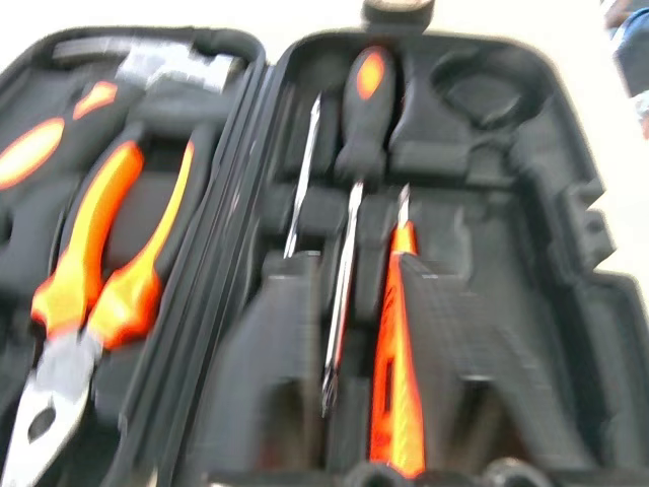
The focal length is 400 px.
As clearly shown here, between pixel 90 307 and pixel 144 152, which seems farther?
pixel 144 152

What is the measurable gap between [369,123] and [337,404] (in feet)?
0.393

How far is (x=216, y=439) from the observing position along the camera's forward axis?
0.060 meters

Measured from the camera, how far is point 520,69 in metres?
0.205

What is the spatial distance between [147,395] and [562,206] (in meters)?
0.161

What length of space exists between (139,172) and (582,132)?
0.198 metres

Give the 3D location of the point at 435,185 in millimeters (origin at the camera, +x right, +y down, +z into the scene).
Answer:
(49, -26, 179)

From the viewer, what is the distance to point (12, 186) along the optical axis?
0.562ft

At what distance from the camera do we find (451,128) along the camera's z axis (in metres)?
0.183

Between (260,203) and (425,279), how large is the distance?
0.319ft

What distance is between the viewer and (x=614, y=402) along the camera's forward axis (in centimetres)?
12.0

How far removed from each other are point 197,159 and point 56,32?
14.4 cm

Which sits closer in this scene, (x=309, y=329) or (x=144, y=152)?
(x=309, y=329)

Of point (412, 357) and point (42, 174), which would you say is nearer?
point (412, 357)

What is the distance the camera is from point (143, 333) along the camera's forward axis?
13.6cm

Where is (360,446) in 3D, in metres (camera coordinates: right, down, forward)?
(0.011, 0.064, 0.125)

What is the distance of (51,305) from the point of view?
0.140 meters

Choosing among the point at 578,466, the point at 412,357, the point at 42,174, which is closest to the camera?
the point at 578,466

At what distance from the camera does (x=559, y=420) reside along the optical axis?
0.202 ft

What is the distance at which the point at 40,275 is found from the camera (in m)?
0.149

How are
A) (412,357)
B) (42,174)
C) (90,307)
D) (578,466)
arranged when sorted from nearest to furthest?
(578,466), (412,357), (90,307), (42,174)

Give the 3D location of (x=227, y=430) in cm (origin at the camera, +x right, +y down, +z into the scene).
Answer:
(-1.5, 2.8, 6.0)

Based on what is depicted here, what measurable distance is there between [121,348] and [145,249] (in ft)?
0.124
